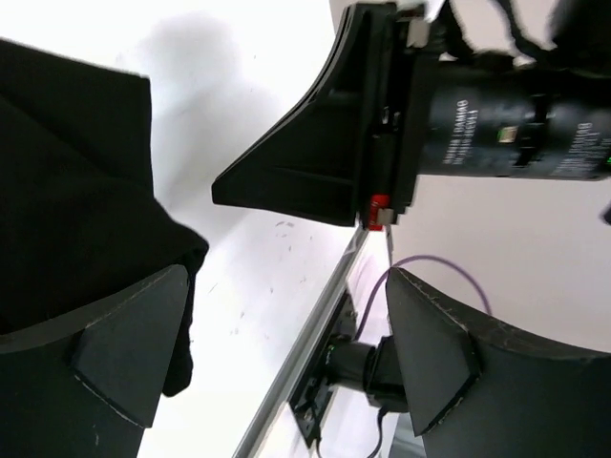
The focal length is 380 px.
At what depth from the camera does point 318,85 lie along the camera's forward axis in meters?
0.18

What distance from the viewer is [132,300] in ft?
0.34

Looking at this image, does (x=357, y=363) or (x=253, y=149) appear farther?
(x=357, y=363)

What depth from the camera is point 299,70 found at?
0.41m

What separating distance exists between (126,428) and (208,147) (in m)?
0.23

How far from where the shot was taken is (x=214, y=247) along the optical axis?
0.31 metres

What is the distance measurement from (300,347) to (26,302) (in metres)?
0.33

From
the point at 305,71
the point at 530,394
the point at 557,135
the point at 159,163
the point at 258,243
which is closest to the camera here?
the point at 530,394

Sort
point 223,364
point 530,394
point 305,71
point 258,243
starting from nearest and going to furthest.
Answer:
point 530,394 → point 223,364 → point 258,243 → point 305,71

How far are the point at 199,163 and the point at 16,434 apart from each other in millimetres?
239

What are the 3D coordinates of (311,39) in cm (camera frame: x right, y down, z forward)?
(1.6, -22.5, 43.3)

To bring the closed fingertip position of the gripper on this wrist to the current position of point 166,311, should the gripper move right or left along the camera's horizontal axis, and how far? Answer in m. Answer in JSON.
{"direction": "left", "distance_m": 0.040}

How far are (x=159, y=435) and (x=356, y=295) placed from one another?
401 mm

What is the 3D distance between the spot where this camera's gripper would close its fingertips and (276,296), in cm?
25.4

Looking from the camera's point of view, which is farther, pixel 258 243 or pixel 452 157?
pixel 258 243

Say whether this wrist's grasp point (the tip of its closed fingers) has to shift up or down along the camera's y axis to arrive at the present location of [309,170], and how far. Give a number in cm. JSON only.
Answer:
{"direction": "up", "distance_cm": 4.9}

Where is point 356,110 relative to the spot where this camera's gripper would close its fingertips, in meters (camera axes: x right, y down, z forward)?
(0.033, -0.075, 0.027)

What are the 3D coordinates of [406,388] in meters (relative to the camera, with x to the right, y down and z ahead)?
(0.035, 0.051, 0.122)

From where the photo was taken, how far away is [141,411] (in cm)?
10.8

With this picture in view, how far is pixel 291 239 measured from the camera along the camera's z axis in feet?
1.38

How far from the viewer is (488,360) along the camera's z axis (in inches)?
2.69

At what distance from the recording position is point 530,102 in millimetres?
169

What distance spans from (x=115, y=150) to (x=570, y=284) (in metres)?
0.71

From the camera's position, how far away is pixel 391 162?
17.5cm

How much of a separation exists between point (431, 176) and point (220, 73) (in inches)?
17.27

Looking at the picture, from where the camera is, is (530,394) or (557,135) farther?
(557,135)

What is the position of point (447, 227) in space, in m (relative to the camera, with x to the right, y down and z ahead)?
(0.268, -0.009, 0.671)
